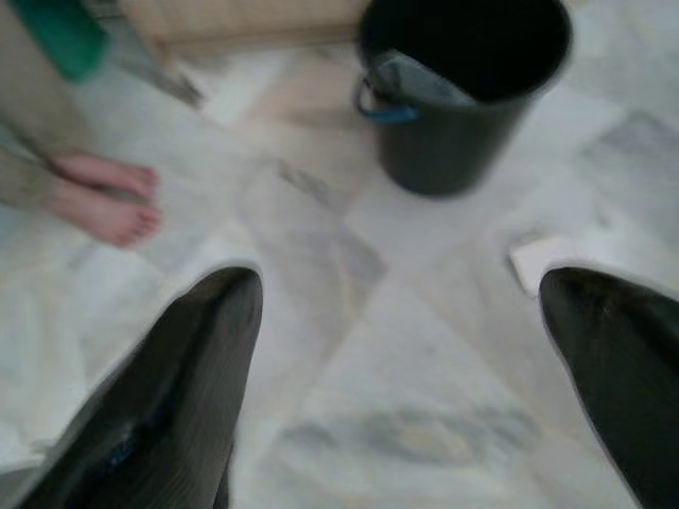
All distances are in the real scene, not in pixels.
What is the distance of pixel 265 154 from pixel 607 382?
859 mm

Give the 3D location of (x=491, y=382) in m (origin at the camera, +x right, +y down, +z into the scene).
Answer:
(0.241, 0.205, 0.674)

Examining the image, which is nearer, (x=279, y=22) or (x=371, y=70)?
(x=371, y=70)

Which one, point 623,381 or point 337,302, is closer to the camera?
point 623,381

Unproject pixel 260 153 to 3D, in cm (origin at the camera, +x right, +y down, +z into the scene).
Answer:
(-16.3, -20.5, 88.4)

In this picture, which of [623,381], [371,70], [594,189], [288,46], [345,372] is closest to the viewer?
[623,381]

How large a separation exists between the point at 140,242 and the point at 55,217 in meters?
0.21

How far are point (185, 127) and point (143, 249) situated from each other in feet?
0.92

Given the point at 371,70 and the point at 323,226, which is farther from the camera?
the point at 323,226

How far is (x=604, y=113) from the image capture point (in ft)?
2.84

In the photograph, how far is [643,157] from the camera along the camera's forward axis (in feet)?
2.73

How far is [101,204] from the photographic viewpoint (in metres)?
0.83

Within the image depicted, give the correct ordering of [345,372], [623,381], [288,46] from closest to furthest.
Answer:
[623,381]
[345,372]
[288,46]

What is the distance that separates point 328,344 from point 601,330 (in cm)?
65.8

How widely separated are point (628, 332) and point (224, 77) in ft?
3.36

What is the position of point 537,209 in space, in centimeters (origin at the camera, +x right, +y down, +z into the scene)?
(36.9, -8.1, 79.5)

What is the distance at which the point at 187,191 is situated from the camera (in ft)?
2.85

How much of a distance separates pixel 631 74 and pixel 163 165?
997 mm

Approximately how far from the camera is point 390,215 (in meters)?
0.81

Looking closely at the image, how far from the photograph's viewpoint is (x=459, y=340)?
701 millimetres

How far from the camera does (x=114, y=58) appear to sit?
1009 mm

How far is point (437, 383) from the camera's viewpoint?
679mm

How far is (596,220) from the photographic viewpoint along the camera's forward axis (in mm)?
786
